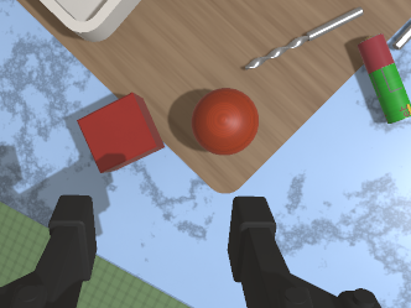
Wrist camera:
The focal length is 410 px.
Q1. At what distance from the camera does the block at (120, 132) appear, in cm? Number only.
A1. 24.3

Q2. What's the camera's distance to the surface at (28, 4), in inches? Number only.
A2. 11.0

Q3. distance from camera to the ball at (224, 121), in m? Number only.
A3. 0.229

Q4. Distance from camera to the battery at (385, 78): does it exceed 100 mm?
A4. Yes.

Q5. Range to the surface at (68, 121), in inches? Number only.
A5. 10.9

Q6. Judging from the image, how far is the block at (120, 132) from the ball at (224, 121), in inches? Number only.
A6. 2.5

